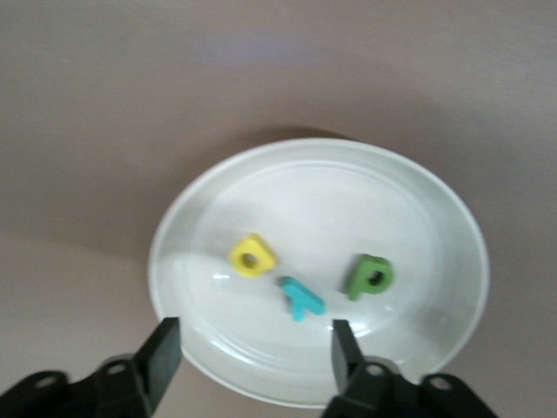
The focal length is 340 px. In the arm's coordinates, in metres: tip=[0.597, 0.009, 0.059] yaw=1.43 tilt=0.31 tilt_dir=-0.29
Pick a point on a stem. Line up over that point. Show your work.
Stem: at (370, 277)
Spot straight below the gripper: (266, 271)
Offset right in the image ≈ 0.066 m
Offset up in the image ≈ -0.007 m
Image right, in the arm's axes = (cos(yaw), sin(yaw)) = (cos(1.43), sin(1.43)) = (0.140, 0.990)
Image up, in the arm's axes = (-sin(yaw), cos(yaw)) = (-0.990, 0.140)
Move = offset right × image right + offset up × image up = 0.066 × (0.140, 0.990) + (-0.007) × (-0.990, 0.140) = (0.016, 0.064) m
New position = tip + move = (0.597, 0.009) + (0.016, 0.064) = (0.613, 0.073) m
Distance to move = √(0.016² + 0.064²) = 0.066 m
Lined up before the move (within 0.02 m)? 0.066 ≥ 0.02, so no
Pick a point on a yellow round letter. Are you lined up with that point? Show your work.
Yellow round letter: at (251, 258)
Spot straight below the gripper: (266, 271)
Offset right in the image ≈ -0.011 m
Offset up in the image ≈ 0.005 m
Image right, in the arm's axes = (cos(yaw), sin(yaw)) = (cos(1.43), sin(1.43)) = (0.140, 0.990)
Image up, in the arm's axes = (-sin(yaw), cos(yaw)) = (-0.990, 0.140)
Move = offset right × image right + offset up × image up = -0.011 × (0.140, 0.990) + 0.005 × (-0.990, 0.140) = (-0.006, -0.010) m
New position = tip + move = (0.597, 0.009) + (-0.006, -0.010) = (0.591, -0.001) m
Distance to move = √((-0.006)² + (-0.010)²) = 0.012 m
Lined up (within 0.02 m)? 0.012 < 0.02, so yes
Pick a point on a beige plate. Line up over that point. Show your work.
Beige plate: at (435, 219)
Spot straight below the gripper: (266, 271)
Offset right in the image ≈ 0.095 m
Offset up in the image ≈ 0.040 m
Image right, in the arm's axes = (cos(yaw), sin(yaw)) = (cos(1.43), sin(1.43)) = (0.140, 0.990)
Image up, in the arm's axes = (-sin(yaw), cos(yaw)) = (-0.990, 0.140)
Move = offset right × image right + offset up × image up = 0.095 × (0.140, 0.990) + 0.040 × (-0.990, 0.140) = (-0.026, 0.100) m
New position = tip + move = (0.597, 0.009) + (-0.026, 0.100) = (0.571, 0.109) m
Distance to move = √((-0.026)² + 0.100²) = 0.103 m
Lined up before the move (within 0.02 m)? 0.103 ≥ 0.02, so no
